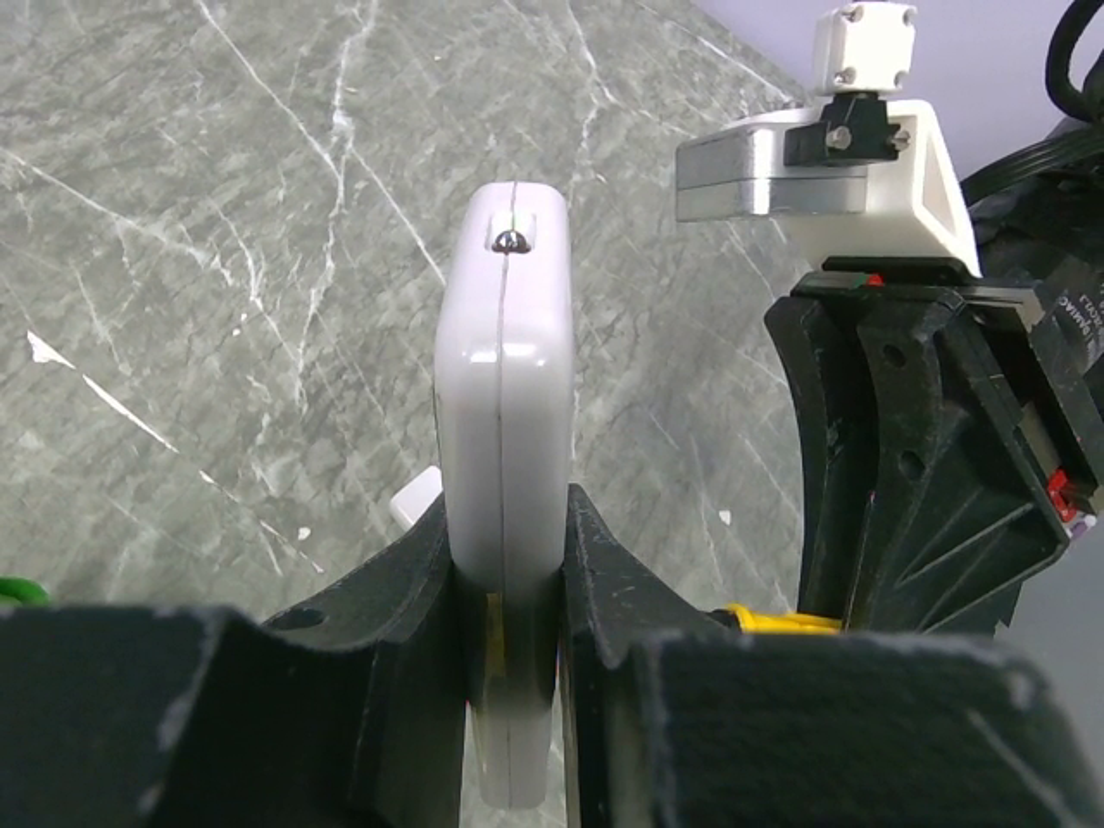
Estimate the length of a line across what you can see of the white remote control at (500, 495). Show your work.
Physical size: about 1.6 cm
Opposite edges: (445, 495), (566, 495)
Apparent size = 566 - 445 = 121 px
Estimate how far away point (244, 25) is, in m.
0.462
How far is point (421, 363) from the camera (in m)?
0.398
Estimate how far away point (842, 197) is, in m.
0.174
